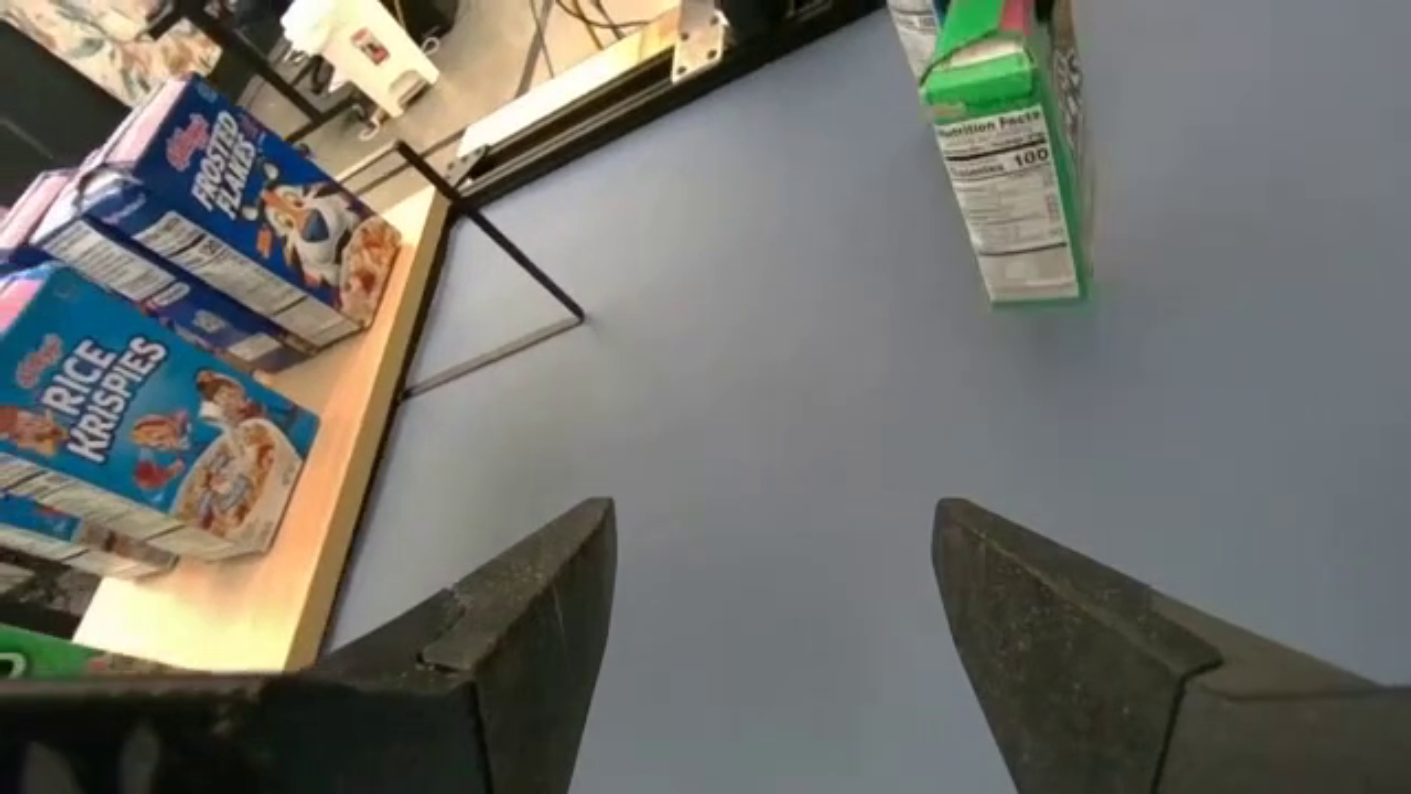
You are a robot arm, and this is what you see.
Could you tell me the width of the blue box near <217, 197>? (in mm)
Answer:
81 mm
